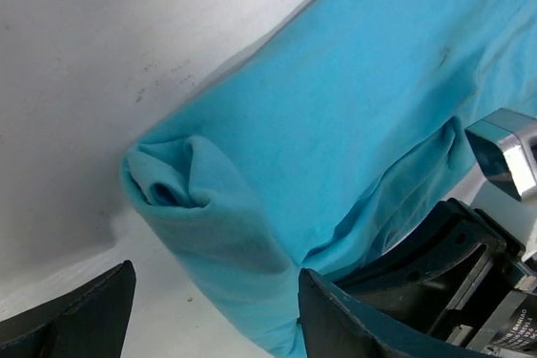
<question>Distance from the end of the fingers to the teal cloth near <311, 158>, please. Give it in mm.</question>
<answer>95 mm.</answer>
